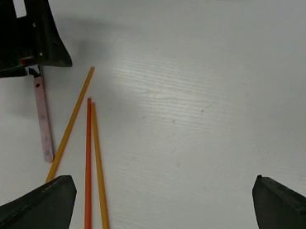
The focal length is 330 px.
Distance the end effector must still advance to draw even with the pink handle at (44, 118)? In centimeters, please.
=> 20.7
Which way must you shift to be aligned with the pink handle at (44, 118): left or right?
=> left
